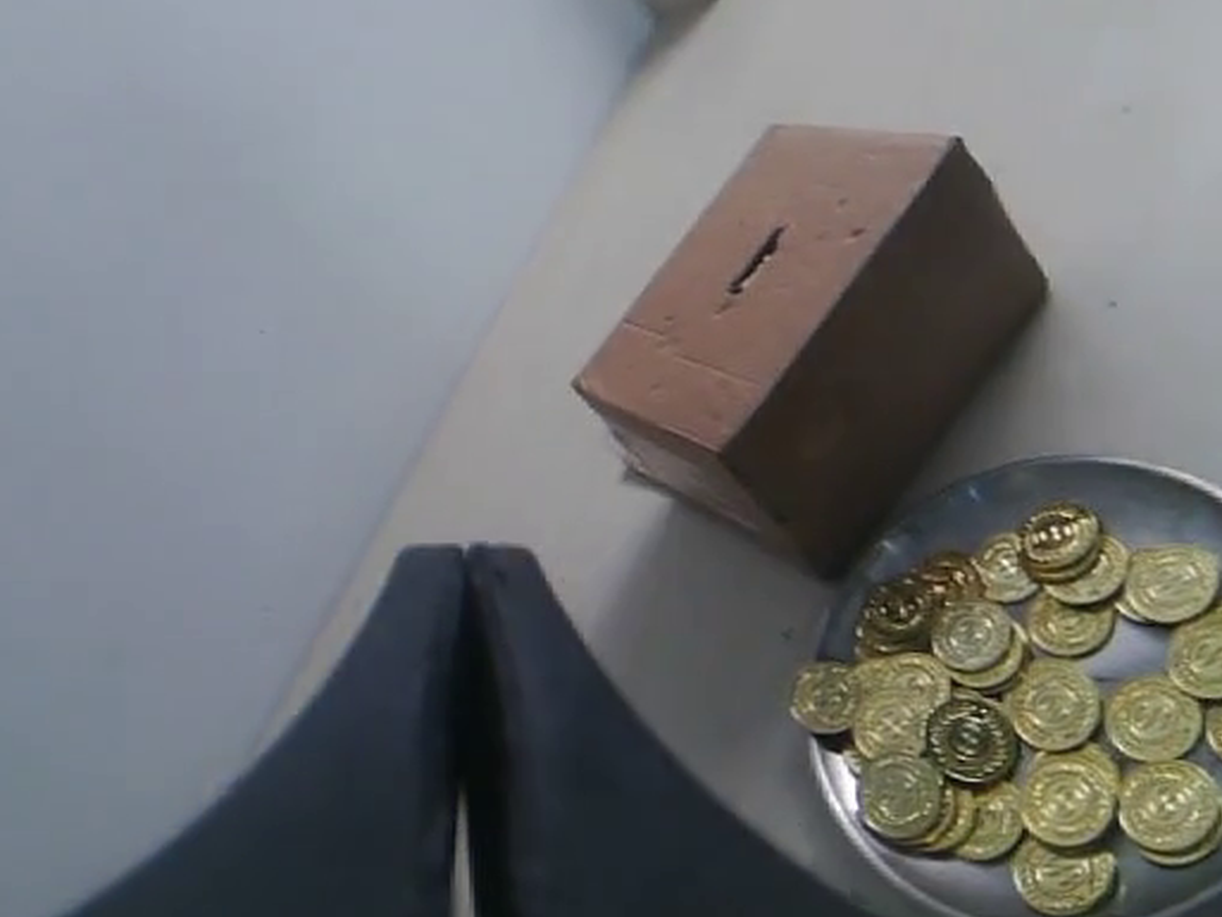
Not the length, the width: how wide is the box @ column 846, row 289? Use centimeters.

It measures about 21.7 centimeters.

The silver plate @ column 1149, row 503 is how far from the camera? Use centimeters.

I'd estimate 48.0 centimeters.

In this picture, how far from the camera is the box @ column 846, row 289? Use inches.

21.0 inches from the camera.

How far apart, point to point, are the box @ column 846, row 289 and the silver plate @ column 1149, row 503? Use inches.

My estimate is 5.8 inches.

